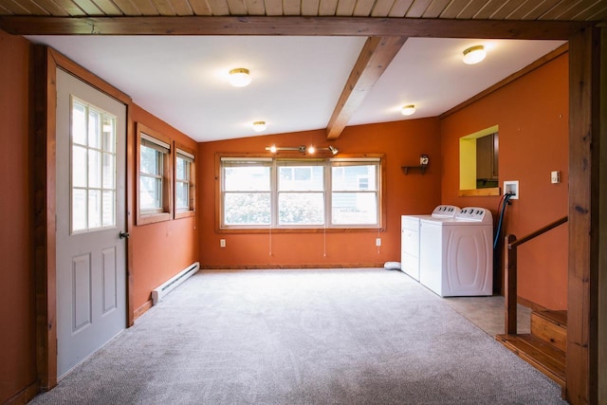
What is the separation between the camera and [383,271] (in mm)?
5066

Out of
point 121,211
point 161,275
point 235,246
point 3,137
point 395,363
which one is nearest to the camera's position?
point 3,137

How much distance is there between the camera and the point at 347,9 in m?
1.59

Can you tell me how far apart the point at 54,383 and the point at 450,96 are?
16.4 ft

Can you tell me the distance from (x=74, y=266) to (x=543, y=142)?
4445mm

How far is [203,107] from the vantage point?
351cm

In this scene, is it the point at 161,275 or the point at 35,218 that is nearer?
the point at 35,218

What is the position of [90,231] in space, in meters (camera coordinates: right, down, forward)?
(-1.66, 0.23, 2.37)

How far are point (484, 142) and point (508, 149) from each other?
1731mm

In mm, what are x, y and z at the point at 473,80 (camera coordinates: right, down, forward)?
(2043, -1468, 3660)

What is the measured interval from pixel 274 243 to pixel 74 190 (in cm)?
340

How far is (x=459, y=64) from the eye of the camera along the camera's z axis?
10.2ft

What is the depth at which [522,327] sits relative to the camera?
2.87 m

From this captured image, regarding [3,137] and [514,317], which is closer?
[3,137]

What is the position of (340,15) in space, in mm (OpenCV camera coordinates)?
(195, -1000, 1633)

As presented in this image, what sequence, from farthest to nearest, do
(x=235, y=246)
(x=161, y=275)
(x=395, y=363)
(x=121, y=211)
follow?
(x=235, y=246)
(x=161, y=275)
(x=121, y=211)
(x=395, y=363)

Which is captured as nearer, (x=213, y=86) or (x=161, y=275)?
(x=213, y=86)

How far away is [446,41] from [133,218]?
10.8 ft

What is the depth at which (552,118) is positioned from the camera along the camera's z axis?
3113 millimetres

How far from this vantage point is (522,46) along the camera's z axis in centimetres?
282

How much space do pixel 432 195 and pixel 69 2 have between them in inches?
206

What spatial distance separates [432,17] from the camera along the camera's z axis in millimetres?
1674

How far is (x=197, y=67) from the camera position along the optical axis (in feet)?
8.21
